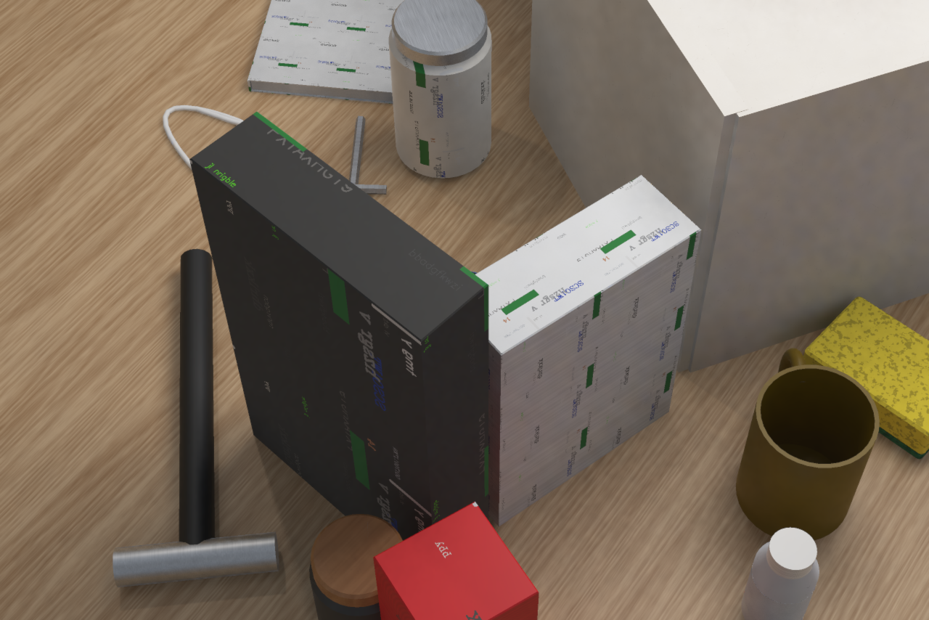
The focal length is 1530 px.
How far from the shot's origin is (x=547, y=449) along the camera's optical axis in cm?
104.2

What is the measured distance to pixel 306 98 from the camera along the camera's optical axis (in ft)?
4.37

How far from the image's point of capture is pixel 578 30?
113.9cm

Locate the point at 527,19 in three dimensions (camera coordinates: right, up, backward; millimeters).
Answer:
(57, 263, -1386)

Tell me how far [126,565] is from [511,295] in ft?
1.09

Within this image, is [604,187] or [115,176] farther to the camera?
[115,176]

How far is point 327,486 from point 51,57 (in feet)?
1.74

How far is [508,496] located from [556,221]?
28.1 centimetres

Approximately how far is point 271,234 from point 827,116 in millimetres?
362

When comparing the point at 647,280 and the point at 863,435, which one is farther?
the point at 863,435

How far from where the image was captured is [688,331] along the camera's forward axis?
3.657 feet

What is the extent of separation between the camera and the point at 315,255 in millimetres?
839

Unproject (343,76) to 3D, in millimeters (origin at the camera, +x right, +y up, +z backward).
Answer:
(-105, 203, -1326)

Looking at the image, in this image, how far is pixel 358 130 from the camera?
1.30 metres

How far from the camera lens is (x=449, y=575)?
33.55 inches

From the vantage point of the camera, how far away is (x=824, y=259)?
109.9cm

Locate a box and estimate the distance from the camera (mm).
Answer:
(583, 340), 964 mm

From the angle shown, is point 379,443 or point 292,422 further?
point 292,422
